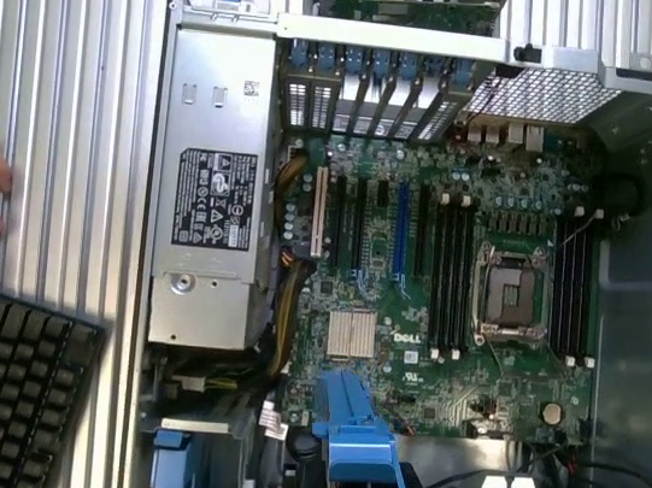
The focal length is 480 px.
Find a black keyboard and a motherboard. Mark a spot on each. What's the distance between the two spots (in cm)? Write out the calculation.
Black keyboard: at (3, 421), depth ≈ 43.1 cm
Motherboard: at (454, 276), depth ≈ 46.7 cm
Difference in the image plane ≈ 44.5 cm
Depth difference = 46.7 − 43.1 = 3.6 cm
Straight-line distance = √(difference in the image plane² + depth difference²) = √(44.5² + 3.6²) = 44.6 cm
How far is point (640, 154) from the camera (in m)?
0.43
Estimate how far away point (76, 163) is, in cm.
47.1
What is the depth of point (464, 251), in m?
0.47
